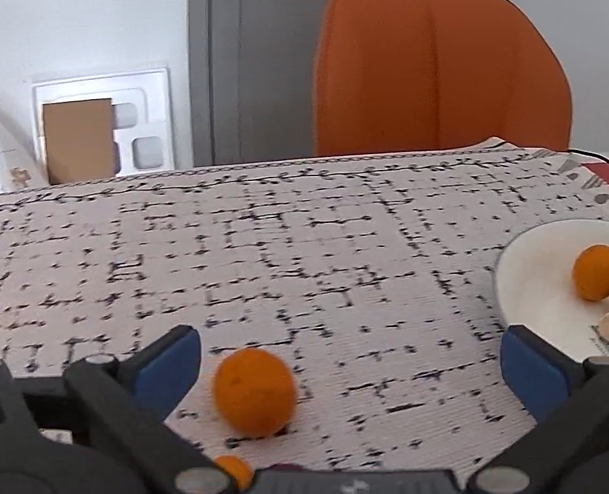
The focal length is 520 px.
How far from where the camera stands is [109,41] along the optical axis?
145.0 cm

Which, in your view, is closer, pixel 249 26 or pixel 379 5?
pixel 379 5

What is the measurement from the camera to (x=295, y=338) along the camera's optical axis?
293 mm

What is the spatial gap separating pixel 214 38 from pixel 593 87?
3.688ft

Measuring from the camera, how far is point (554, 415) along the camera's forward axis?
7.4 cm

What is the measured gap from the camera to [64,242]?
37.2 cm

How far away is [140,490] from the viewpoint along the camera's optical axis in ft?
0.193

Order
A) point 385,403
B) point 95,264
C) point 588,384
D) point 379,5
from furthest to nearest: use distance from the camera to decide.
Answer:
1. point 379,5
2. point 95,264
3. point 385,403
4. point 588,384

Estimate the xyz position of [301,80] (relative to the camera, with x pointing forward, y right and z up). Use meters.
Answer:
(1.653, -0.016, 0.554)

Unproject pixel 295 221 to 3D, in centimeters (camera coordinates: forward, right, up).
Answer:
(40.0, -0.7, 2.0)

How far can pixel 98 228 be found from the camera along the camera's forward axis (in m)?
0.389

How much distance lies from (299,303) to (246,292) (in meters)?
0.035

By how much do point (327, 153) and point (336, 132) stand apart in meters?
0.031

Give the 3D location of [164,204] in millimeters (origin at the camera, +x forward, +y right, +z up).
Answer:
(423, -119, 35)

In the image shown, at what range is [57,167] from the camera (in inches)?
60.48

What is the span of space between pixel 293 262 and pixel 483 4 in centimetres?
67.5

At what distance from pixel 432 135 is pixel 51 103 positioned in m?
1.242

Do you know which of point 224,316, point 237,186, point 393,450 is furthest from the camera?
point 237,186

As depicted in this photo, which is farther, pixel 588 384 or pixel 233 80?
pixel 233 80

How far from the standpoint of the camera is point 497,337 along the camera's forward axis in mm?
295

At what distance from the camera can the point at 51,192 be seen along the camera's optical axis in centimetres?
44.1

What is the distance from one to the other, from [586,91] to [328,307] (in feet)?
3.512
